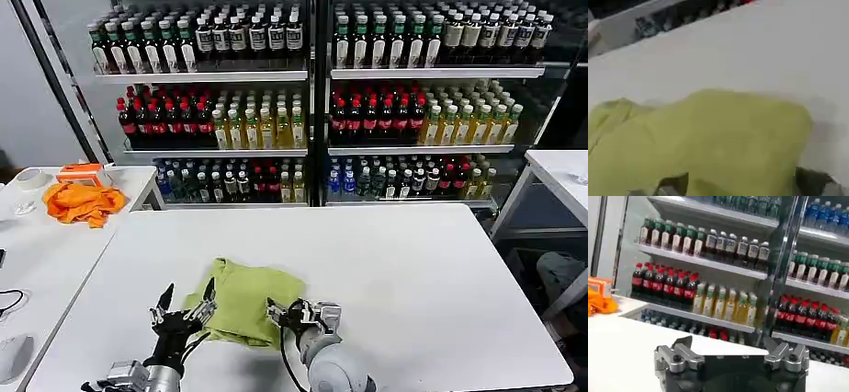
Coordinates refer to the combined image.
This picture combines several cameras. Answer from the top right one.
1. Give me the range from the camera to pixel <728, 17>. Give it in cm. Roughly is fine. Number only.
52
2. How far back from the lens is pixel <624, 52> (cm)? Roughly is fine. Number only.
61
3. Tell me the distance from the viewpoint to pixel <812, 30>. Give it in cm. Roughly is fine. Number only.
38
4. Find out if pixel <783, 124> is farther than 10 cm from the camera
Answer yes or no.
yes
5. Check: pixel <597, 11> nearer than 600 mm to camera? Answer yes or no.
no
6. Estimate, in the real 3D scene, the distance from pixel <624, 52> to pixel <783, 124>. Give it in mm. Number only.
440
